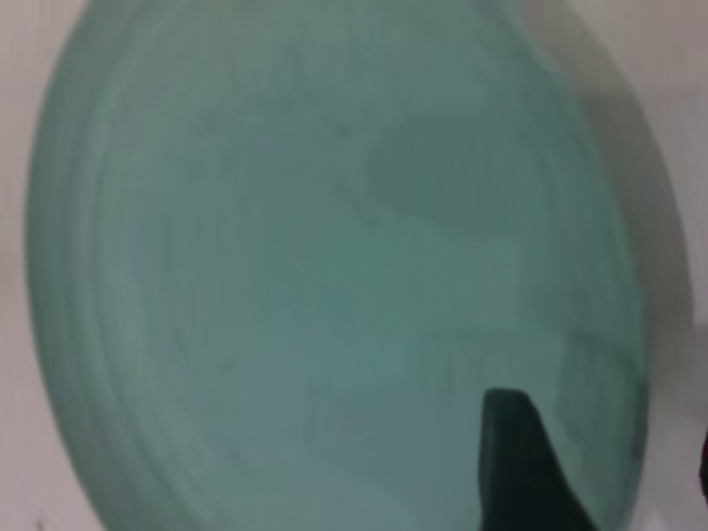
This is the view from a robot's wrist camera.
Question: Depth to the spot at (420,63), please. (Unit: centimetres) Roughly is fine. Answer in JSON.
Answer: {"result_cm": 16}

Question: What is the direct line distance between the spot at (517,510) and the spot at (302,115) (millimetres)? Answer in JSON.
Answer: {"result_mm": 122}

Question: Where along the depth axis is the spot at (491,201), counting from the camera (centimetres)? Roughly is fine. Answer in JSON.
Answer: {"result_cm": 15}

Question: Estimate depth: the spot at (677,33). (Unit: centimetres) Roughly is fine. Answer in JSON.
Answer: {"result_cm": 13}

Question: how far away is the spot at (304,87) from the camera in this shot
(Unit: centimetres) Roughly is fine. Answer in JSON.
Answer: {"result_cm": 18}

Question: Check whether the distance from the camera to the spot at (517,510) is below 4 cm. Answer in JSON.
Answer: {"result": false}

